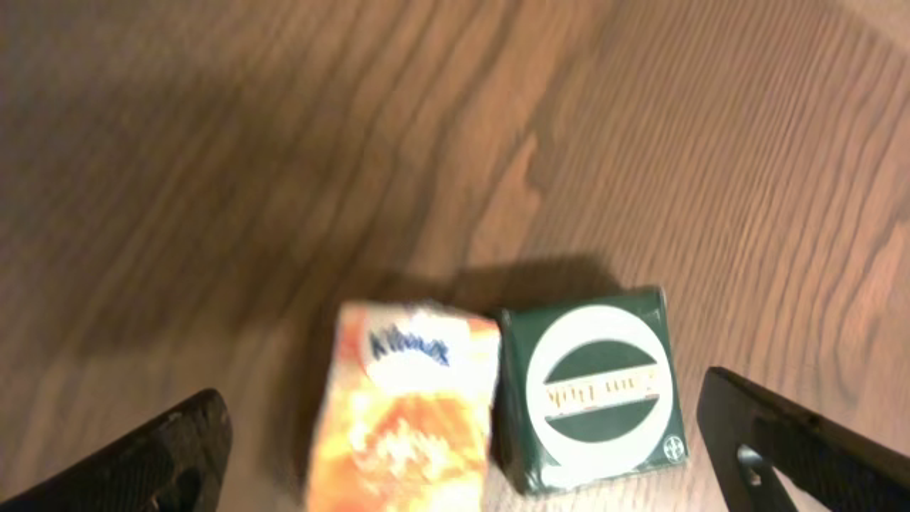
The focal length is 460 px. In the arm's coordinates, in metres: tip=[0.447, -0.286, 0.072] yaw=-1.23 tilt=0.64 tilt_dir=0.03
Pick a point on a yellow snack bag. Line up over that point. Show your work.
Yellow snack bag: pixel (403, 435)
Going straight down, the gripper lands at: (413, 393)
Error right in the image ≈ -0.003 m
Error up in the image ≈ -0.013 m
Image right, in the arm's axes = (cos(yaw), sin(yaw)) = (cos(-1.23), sin(-1.23)) = (0.334, -0.942)
Image up, in the arm's axes = (-sin(yaw), cos(yaw)) = (0.942, 0.334)
Move = error right * image right + error up * image up = -0.003 * (0.334, -0.942) + (-0.013) * (0.942, 0.334) = (-0.013, -0.002) m
Goal = tip + move = (0.447, -0.286) + (-0.013, -0.002) = (0.434, -0.288) m
Length of the move = sqrt((-0.013)^2 + (-0.002)^2) = 0.013 m
Lined up before the move (within 0.02 m)? 0.013 < 0.02, so yes
